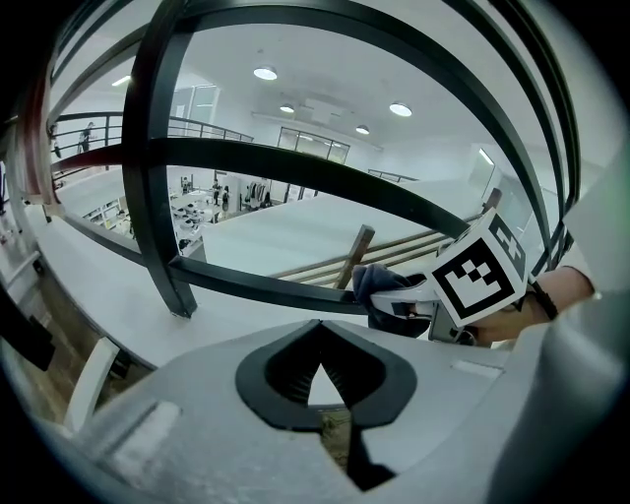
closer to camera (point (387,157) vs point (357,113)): Point (357,113).
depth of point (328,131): 5.8 m.
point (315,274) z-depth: 2.1 m.
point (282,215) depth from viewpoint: 1.7 m.
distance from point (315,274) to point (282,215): 0.9 m.
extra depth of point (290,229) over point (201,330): 1.5 m.
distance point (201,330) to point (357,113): 6.9 m.
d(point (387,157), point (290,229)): 6.0 m.
